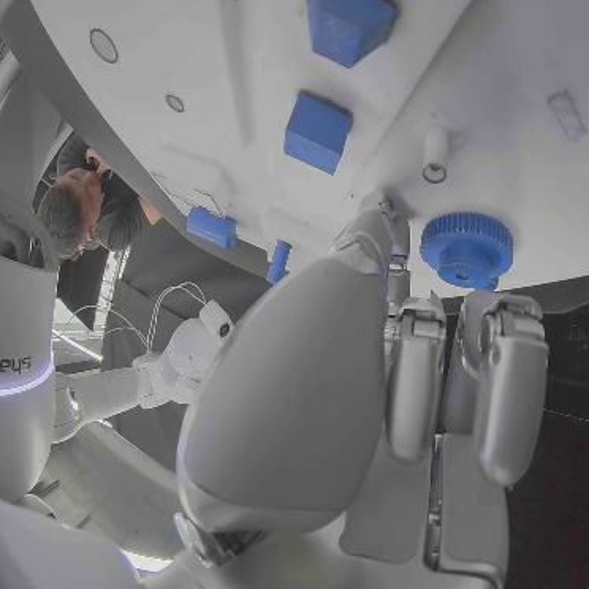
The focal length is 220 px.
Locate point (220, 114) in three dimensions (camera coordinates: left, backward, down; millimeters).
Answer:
(40, -92, -73)

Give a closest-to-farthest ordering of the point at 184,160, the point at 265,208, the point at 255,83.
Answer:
the point at 255,83 → the point at 184,160 → the point at 265,208

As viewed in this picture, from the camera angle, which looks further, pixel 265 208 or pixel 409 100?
pixel 265 208

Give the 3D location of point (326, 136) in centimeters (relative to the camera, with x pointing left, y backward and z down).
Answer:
(-1.1, -6.6, -4.4)

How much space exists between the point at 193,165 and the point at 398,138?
15.9 centimetres

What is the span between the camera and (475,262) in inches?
3.56

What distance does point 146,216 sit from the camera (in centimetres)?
77.0

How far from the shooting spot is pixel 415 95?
2.12 inches

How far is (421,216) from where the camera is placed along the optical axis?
110 millimetres

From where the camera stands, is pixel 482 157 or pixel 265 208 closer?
pixel 482 157

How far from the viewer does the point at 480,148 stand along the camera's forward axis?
0.182 feet

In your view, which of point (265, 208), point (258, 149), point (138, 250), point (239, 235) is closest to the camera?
point (258, 149)

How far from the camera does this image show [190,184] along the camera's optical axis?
0.160m

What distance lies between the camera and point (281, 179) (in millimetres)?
140

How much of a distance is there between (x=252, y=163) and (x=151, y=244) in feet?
4.250

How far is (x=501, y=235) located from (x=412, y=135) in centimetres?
7.1

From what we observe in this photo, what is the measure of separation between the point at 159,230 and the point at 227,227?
107.2 centimetres

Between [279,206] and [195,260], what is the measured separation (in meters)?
1.101

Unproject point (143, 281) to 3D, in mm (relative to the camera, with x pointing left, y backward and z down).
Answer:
(1023, -1253, -58)

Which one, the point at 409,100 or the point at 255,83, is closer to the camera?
the point at 409,100

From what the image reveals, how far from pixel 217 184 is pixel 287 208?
6.2 centimetres

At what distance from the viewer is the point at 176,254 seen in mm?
1127

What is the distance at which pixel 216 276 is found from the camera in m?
1.161
